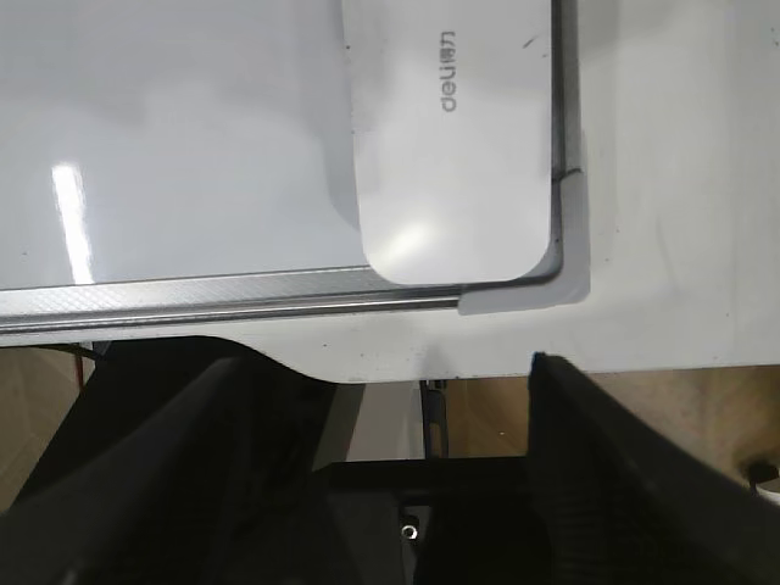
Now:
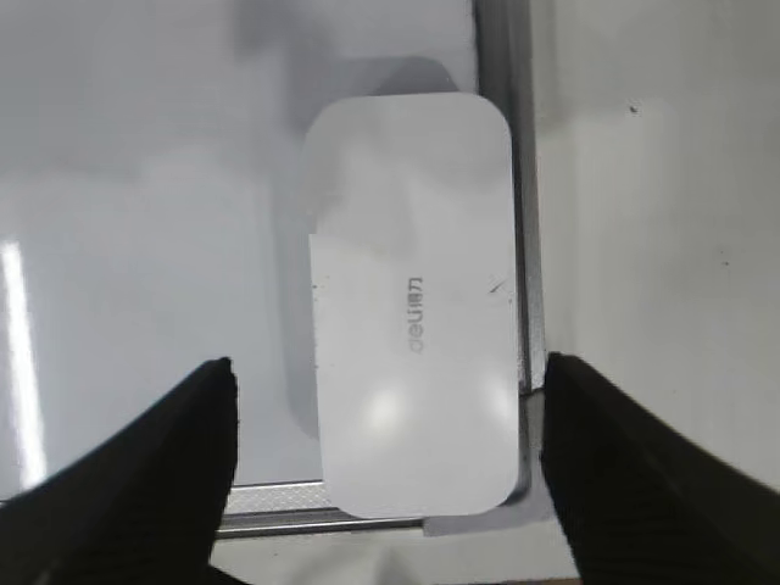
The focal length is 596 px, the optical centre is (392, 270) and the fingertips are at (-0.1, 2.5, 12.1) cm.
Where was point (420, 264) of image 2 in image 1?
[453, 17]
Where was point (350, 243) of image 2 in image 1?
out of view
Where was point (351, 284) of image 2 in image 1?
[384, 40]
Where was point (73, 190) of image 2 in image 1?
out of view
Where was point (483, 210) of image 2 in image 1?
out of view
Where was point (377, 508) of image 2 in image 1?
[414, 273]
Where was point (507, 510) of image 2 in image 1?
[538, 289]
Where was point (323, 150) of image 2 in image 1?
out of view
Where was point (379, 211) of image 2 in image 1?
out of view
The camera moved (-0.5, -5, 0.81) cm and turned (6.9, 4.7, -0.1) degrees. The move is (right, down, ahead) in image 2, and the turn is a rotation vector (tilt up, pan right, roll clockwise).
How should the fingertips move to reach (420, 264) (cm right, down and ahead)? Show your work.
Same point in image 1: (453, 17)
Lens distortion: small
Without the rotation = (453, 17) rotated by (-6.9, -4.7, 0.1) degrees = (403, 99)
Parallax in y = 99 - 264 = -165 px
Pixels from centre = 99 - 270 = -171 px
Depth = (focal length * move down - pixels from centre * move ahead) / parallax = (596 * (-5) - (-171) * 0.81) / (-165) = (-2980 - (-138.51)) / (-165) = -2841.49 / (-165) = 17.2 cm
Right of the camera = (x - centre x) * depth / focal length = (420 - 392) * 17.2 / 596 = 0.8 cm
Down from the camera = (y - centre y) * depth / focal length = (264 - 270) * 17.2 / 596 = -0.2 cm
Offset = (right, down, depth) - fingertips = (0.8, -0.2, 17.2) - (-0.1, 2.5, 12.1) = (0.9, -2.7, 5.1) cm
If I closed now, would that point be between the fingertips? no
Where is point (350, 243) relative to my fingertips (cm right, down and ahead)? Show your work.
Same point in image 1: out of view, so can't triangulate
Depth ≈ 17.6 cm
Right of the camera = (x - centre x) * depth / focal length = (350 - 392) * 17.6 / 596 = -1.2 cm
Down from the camera = (y - centre y) * depth / focal length = (243 - 270) * 17.6 / 596 = -0.8 cm
Offset = (right, down, depth) - fingertips = (-1.2, -0.8, 17.6) - (-0.1, 2.5, 12.1) = (-1.1, -3.3, 5.5) cm
If I closed now, would that point be between the fingertips? no
